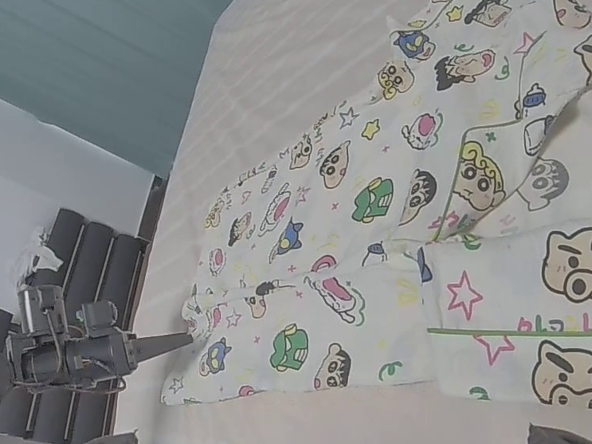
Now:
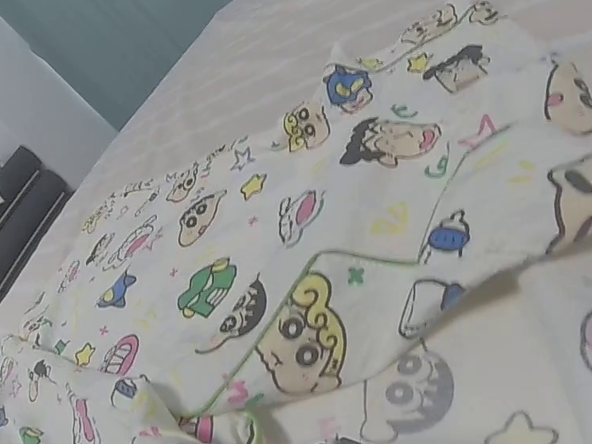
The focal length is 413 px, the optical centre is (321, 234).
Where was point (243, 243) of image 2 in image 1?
[386, 164]
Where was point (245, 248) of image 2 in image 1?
[389, 166]
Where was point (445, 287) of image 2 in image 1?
[544, 120]
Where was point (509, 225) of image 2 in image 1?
[565, 79]
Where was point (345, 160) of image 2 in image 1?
[440, 88]
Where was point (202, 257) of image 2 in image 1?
[355, 187]
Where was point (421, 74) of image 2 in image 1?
[462, 21]
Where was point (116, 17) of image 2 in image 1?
[111, 63]
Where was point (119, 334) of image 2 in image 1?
[311, 262]
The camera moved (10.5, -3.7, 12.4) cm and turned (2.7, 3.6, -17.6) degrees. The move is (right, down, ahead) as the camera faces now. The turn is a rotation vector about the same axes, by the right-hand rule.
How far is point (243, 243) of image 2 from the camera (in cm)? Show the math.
Same point in image 1: (386, 164)
Lens distortion: small
With the camera's turn undone = (386, 164) rotated by (-2.7, -3.6, 17.6) degrees = (375, 203)
Shift in x = 375 - 243 = 132 px
Pixels from centre = 375 - 321 = 54 px
Depth = (focal length * move right - pixels from centre * move ahead) / shift = (413 * 10.5 - 54 * 12.4) / 132 = (4336.5 - 669.6) / 132 = 3666.9 / 132 = 27.8 cm
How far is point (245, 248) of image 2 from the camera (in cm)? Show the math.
Same point in image 1: (389, 166)
Lens distortion: small
With the camera's turn undone = (389, 166) rotated by (-2.7, -3.6, 17.6) degrees = (377, 206)
Shift in x = 377 - 245 = 132 px
Pixels from centre = 377 - 321 = 56 px
Depth = (focal length * move right - pixels from centre * move ahead) / shift = (413 * 10.5 - 56 * 12.4) / 132 = (4336.5 - 694.4) / 132 = 3642.1 / 132 = 27.6 cm
